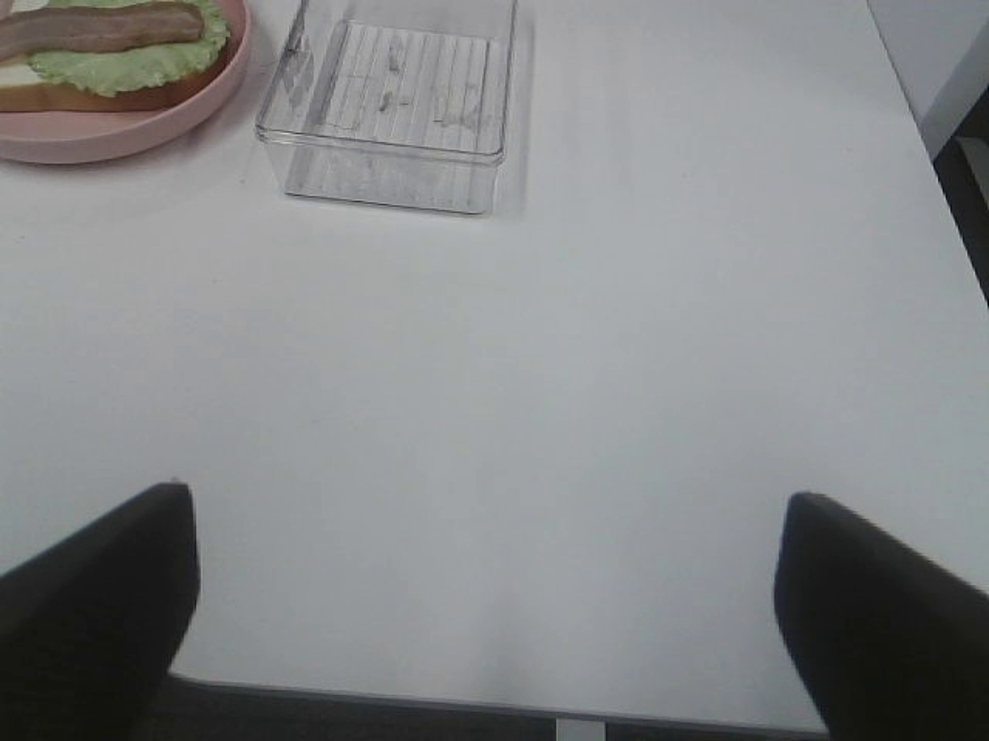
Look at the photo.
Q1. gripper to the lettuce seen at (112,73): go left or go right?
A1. Left.

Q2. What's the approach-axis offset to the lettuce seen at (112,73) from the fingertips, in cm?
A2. 37.8 cm.

